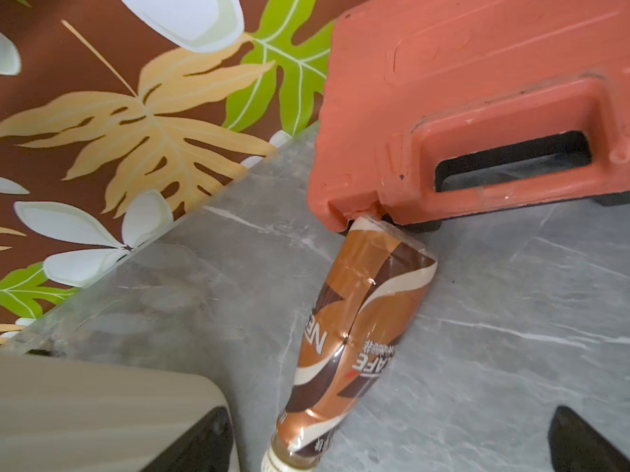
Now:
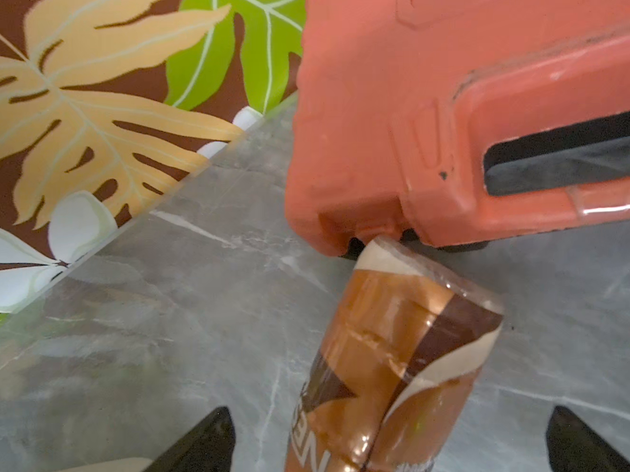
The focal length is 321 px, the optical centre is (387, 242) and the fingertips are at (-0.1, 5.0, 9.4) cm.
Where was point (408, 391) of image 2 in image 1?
[374, 295]
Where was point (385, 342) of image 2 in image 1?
[361, 268]
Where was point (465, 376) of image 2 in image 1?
[410, 292]
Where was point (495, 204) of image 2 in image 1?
[435, 196]
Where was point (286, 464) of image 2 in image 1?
[301, 349]
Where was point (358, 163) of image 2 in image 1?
[354, 170]
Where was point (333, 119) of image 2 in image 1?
[340, 142]
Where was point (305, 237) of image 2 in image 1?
[318, 217]
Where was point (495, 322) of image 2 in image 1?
[427, 262]
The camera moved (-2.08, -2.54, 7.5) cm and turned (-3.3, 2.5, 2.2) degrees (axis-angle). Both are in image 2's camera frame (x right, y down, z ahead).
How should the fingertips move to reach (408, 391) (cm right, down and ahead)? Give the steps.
Same point in image 1: (374, 295)
Lens distortion: small
Without the rotation = (374, 295) rotated by (3.3, -2.5, -2.2) degrees = (362, 277)
Shift in y = 277 - 391 = -114 px
Pixels from centre = 277 - 242 = 35 px
Depth = (focal length × move down - pixels from centre × move ahead) / shift = (321 × (-2.54) - 35 × 7.5) / (-114) = (-815.34 - 262.5) / (-114) = -1077.84 / (-114) = 9.5 cm
Right of the camera ≈ 0.6 cm
Down from the camera ≈ 4.1 cm
Offset = (right, down, depth) - fingertips = (0.6, 4.1, 9.5) - (-0.1, 5.0, 9.4) = (0.7, -0.9, 0.1) cm
Would the fingertips close on that exact spot? yes
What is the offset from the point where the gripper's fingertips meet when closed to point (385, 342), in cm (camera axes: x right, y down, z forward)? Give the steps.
Same point in image 1: (361, 268)
Lens distortion: small
Without the rotation = (361, 268) rotated by (3.3, -2.5, -2.2) degrees = (348, 251)
Shift in y = 251 - 342 = -91 px
Pixels from centre = 251 - 242 = 9 px
Depth = (focal length × move down - pixels from centre × move ahead) / shift = (321 × (-2.54) - 9 × 7.5) / (-91) = (-815.34 - 67.5) / (-91) = -882.84 / (-91) = 9.7 cm
Right of the camera ≈ 0.0 cm
Down from the camera ≈ 2.8 cm
Offset = (right, down, depth) - fingertips = (0.0, 2.8, 9.7) - (-0.1, 5.0, 9.4) = (0.1, -2.2, 0.3) cm
Would the fingertips close on that exact spot? no
